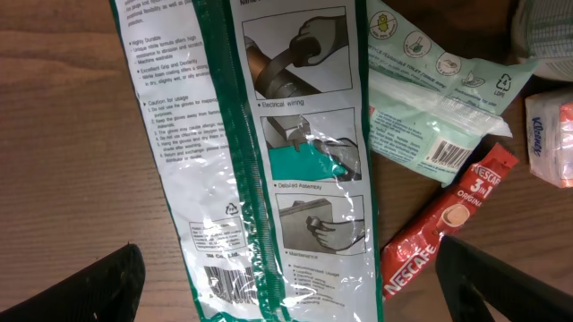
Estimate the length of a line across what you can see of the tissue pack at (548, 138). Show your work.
Physical size ≈ 5.3 cm
Endpoints: (548, 92), (548, 182)
Size in the image = 182 − 92 = 90 px
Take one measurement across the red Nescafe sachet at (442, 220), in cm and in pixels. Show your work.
Physical size ≈ 2.3 cm
Endpoints: (428, 205), (452, 231)
Size in the image = √((452 − 428)² + (231 − 205)²) = 35 px
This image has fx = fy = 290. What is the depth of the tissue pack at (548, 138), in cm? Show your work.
Distance = focal length × physical size / size in the image = 290 × 5.3 / 90 = 17.1 cm
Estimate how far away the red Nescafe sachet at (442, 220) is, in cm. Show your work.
Distance = focal length × physical size / size in the image = 290 × 2.3 / 35 = 19.1 cm
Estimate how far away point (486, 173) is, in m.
0.180
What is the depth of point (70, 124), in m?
0.183
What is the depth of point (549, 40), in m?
0.142
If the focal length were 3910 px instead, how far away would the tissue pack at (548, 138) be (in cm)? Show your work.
Distance = focal length × physical size / size in the image = 3910 × 5.3 / 90 = 230.3 cm
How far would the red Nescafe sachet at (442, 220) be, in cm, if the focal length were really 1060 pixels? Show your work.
Distance = focal length × physical size / size in the image = 1060 × 2.3 / 35 = 69.7 cm
